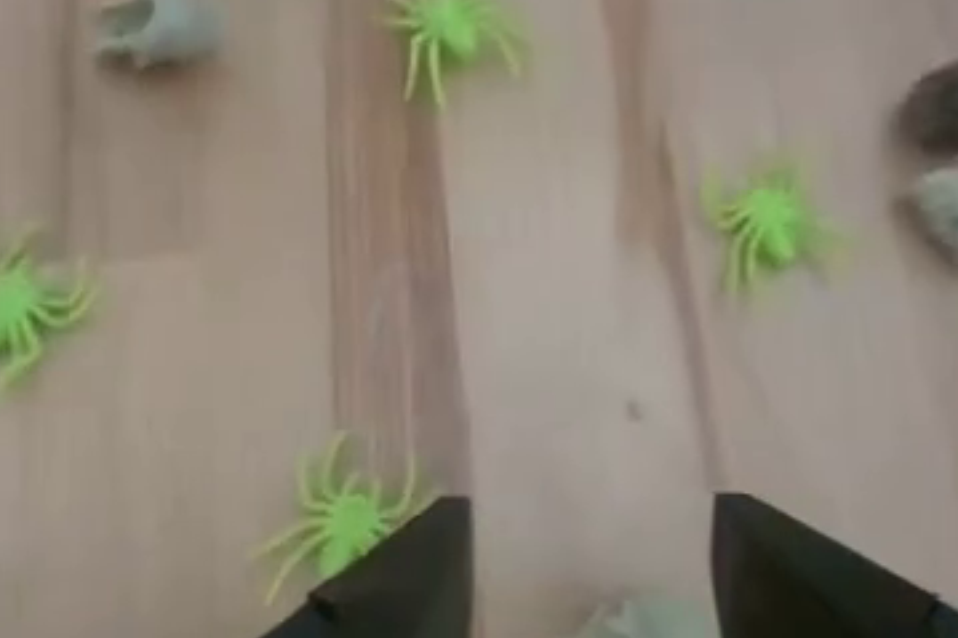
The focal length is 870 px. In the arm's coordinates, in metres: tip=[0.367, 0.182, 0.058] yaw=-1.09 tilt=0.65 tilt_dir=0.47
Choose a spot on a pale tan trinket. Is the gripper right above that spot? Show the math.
Pale tan trinket: pixel (636, 636)
Going straight down, the gripper lands at: (556, 562)
Offset right in the picture ≈ 0.015 m
Offset up in the picture ≈ -0.013 m
Picture right, in the arm's axes = (cos(yaw), sin(yaw)) = (cos(-1.09), sin(-1.09)) = (0.462, -0.887)
Picture up, in the arm's axes = (-sin(yaw), cos(yaw)) = (0.887, 0.462)
Move = offset right × picture right + offset up × picture up = 0.015 × (0.462, -0.887) + (-0.013) × (0.887, 0.462) = (-0.005, -0.019) m
Target = tip + move = (0.367, 0.182) + (-0.005, -0.019) = (0.362, 0.163) m
Distance to move = √((-0.005)² + (-0.019)²) = 0.01965 m
Lined up (within 0.02 m)? 0.01965 < 0.02, so yes
